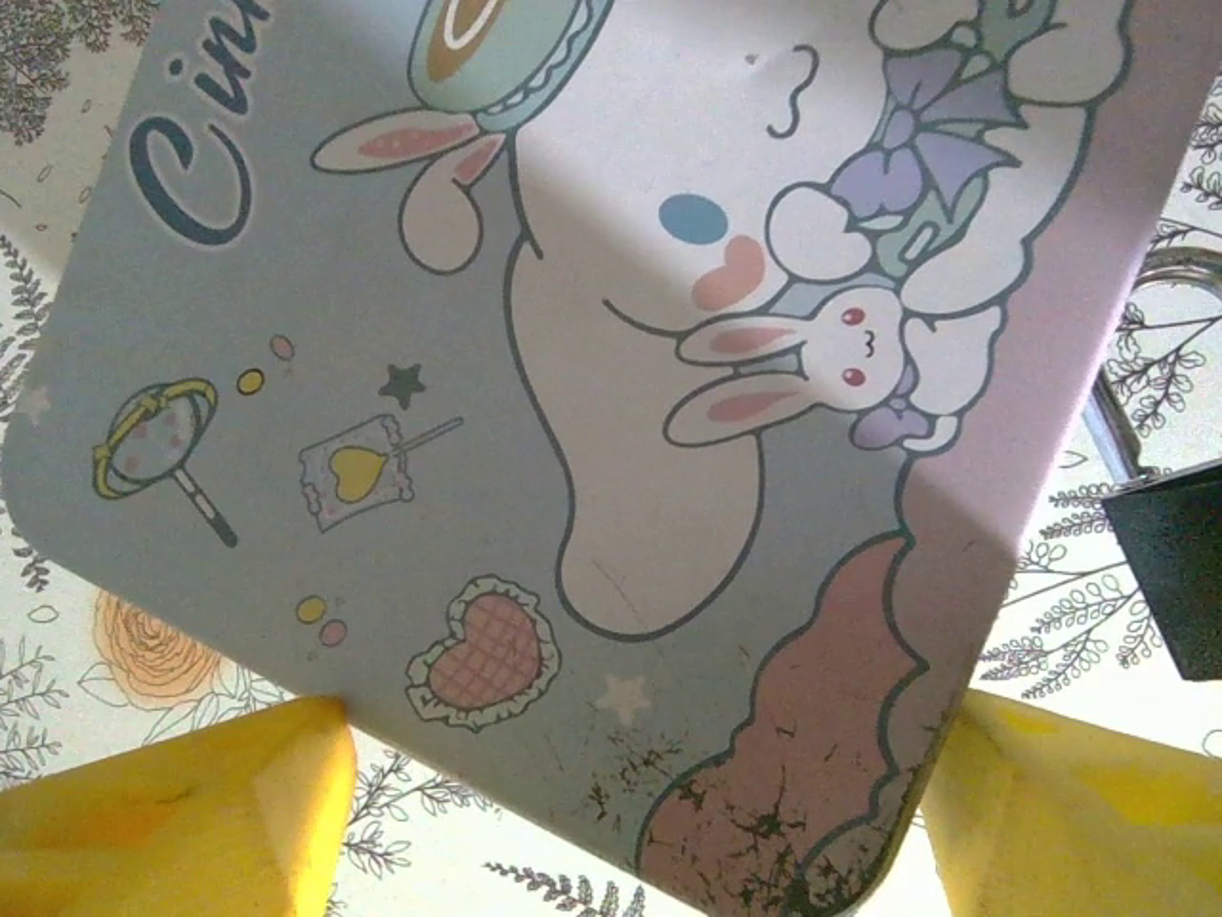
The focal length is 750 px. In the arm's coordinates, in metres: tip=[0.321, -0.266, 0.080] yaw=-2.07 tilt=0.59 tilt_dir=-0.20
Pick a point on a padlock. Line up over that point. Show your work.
Padlock: pixel (1165, 516)
Going straight down, the gripper lands at: (631, 732)
Error right in the image ≈ 0.072 m
Error up in the image ≈ 0.026 m
Image right, in the arm's axes = (cos(yaw), sin(yaw)) = (cos(-2.07), sin(-2.07)) = (-0.479, -0.878)
Image up, in the arm's axes = (-sin(yaw), cos(yaw)) = (0.878, -0.479)
Move = error right × image right + error up × image up = 0.072 × (-0.479, -0.878) + 0.026 × (0.878, -0.479) = (-0.012, -0.076) m
Target = tip + move = (0.321, -0.266) + (-0.012, -0.076) = (0.309, -0.342) m
Length of the move = √((-0.012)² + (-0.076)²) = 0.077 m
Lined up before the move (within 0.02 m)? 0.077 ≥ 0.02, so no
